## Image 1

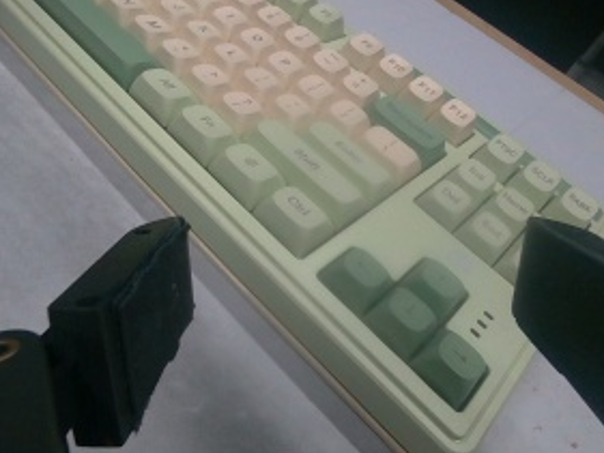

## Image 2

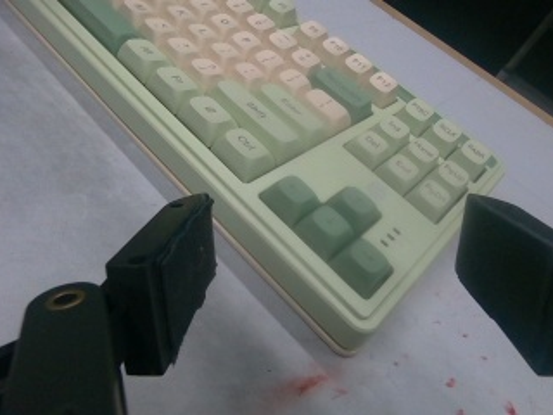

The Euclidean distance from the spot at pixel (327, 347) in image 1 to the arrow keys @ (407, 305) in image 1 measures 1.1 inches.
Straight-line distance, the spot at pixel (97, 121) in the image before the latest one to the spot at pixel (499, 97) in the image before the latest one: 10.7 inches.
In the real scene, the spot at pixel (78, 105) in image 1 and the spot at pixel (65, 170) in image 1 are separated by 1.1 inches, point to point.
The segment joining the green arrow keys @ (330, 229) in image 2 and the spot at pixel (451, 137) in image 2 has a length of 4.0 inches.
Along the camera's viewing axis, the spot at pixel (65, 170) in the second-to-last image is 6.7 inches out.
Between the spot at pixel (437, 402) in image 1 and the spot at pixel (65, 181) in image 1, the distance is 5.6 inches.
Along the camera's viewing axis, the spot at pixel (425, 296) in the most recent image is 6.7 inches out.
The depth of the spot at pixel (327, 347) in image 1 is 5.5 inches.
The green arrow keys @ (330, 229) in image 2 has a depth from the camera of 5.5 inches.
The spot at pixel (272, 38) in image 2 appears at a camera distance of 8.4 inches.
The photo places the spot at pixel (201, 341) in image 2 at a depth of 5.1 inches.
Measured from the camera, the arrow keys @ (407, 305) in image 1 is 5.5 inches away.
